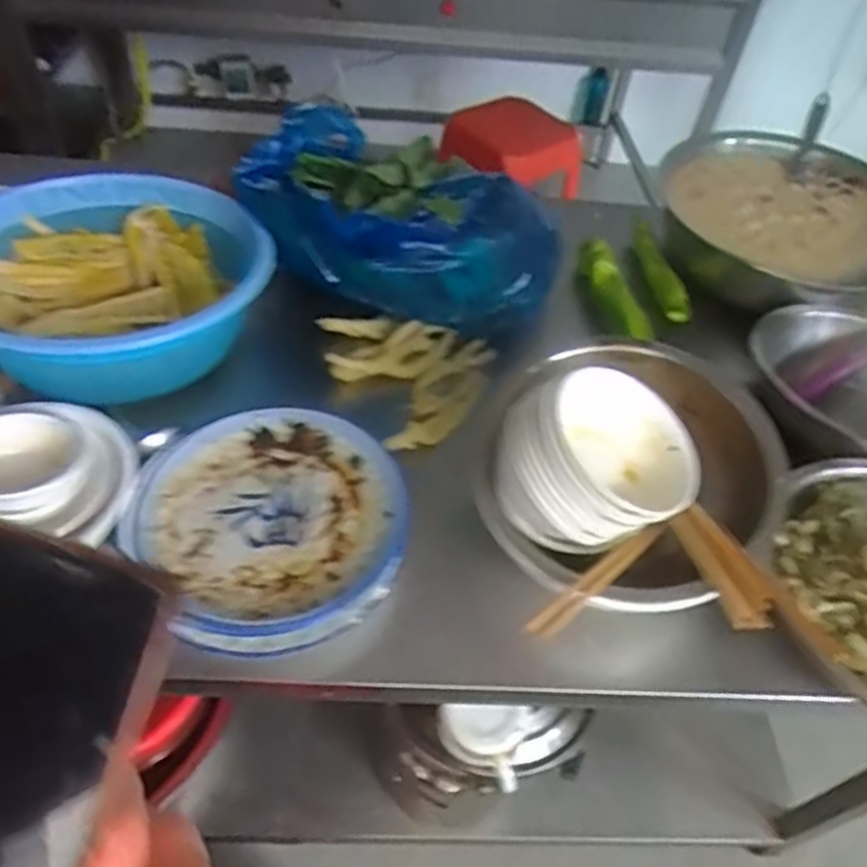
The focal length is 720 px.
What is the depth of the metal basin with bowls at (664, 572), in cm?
66.7
